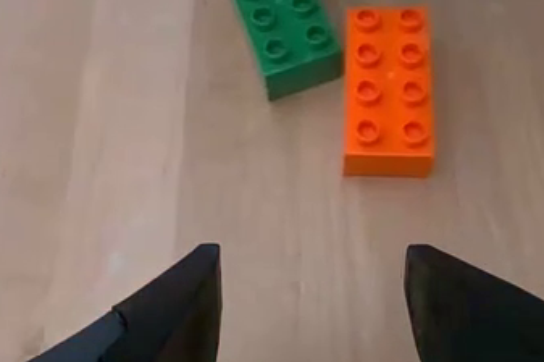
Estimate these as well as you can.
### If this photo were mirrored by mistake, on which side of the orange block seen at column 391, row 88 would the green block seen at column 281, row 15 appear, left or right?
right

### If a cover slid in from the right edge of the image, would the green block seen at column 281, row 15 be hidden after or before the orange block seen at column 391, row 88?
after

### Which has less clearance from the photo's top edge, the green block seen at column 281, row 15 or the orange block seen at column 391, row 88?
the green block

